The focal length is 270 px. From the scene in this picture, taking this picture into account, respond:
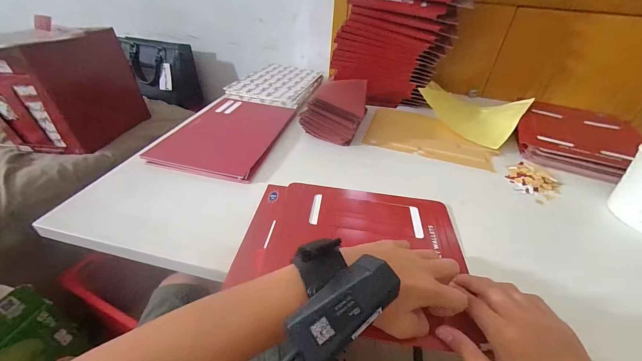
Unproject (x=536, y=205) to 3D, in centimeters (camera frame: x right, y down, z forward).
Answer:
(33.1, 3.8, 41.9)

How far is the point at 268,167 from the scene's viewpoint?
442mm

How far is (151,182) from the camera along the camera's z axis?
15.27 inches

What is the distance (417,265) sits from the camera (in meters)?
0.237

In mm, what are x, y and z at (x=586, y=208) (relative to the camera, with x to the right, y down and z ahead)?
(403, 43, 414)

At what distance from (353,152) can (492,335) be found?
342 millimetres

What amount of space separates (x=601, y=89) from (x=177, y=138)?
3.521ft

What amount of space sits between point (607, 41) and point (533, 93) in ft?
0.570

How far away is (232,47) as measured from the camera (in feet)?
3.117

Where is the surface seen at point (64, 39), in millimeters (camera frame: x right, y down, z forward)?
(-512, -281, 544)

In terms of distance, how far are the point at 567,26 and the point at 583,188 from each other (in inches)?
19.20

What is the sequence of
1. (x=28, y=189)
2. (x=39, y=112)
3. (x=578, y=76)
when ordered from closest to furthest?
(x=28, y=189) < (x=39, y=112) < (x=578, y=76)

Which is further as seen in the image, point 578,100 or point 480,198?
point 578,100

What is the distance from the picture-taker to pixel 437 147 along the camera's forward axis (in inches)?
20.79

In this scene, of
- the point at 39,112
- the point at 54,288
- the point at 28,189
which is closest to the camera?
the point at 28,189

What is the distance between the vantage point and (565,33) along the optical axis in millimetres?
684

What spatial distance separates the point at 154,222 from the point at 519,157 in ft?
2.045

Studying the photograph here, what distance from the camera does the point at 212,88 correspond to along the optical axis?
3.214 feet

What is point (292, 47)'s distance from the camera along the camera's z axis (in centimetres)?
89.2

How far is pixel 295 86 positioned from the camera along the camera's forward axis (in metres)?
0.699

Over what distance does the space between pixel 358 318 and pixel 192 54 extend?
3.397ft

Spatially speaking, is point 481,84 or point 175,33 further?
point 175,33

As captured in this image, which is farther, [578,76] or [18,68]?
[578,76]
